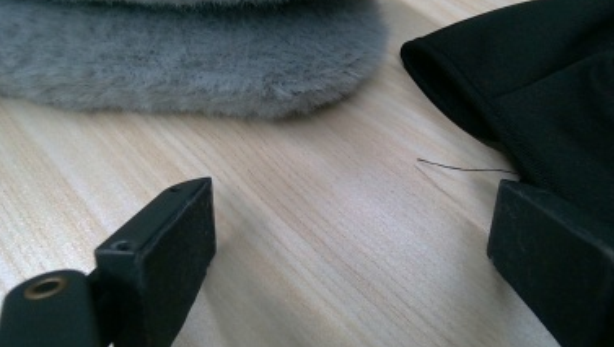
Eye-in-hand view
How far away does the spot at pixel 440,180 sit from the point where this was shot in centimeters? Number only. 11.4
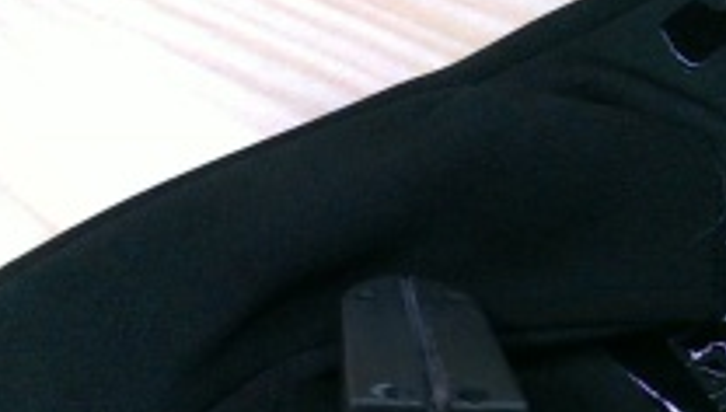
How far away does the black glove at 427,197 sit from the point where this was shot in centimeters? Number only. 10.7
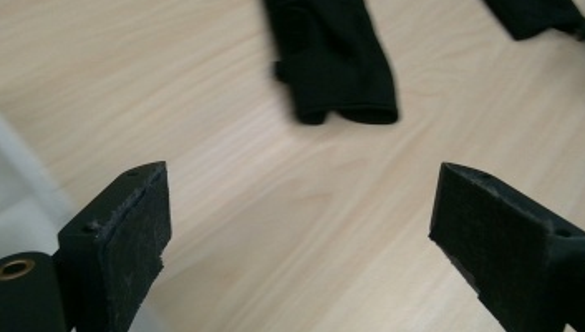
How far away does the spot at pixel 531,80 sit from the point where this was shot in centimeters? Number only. 34.1
